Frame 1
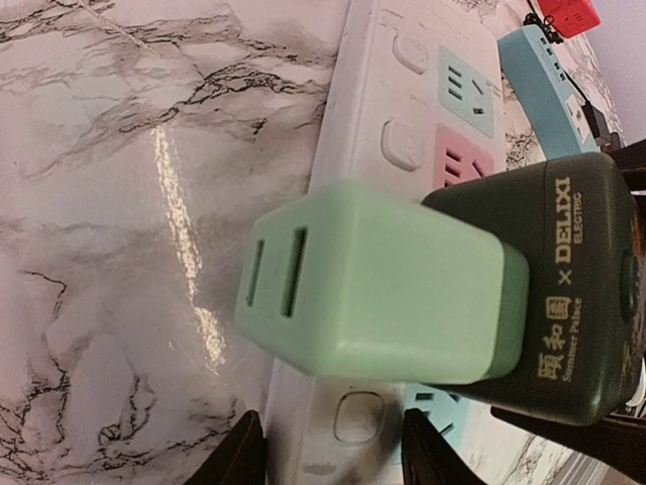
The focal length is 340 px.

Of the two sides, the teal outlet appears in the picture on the right.
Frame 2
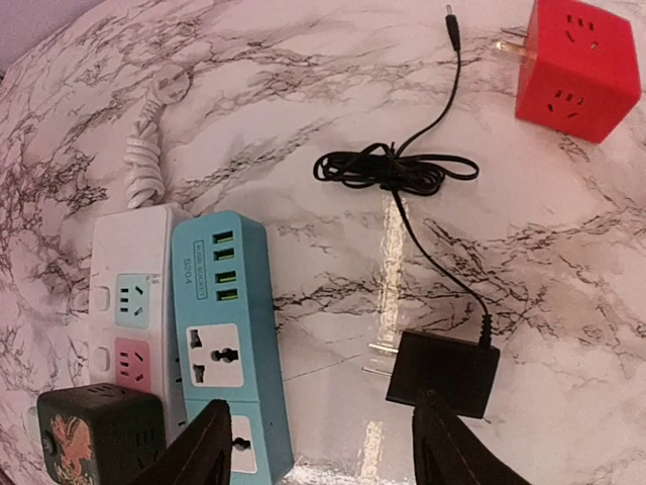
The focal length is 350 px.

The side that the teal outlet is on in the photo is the left.
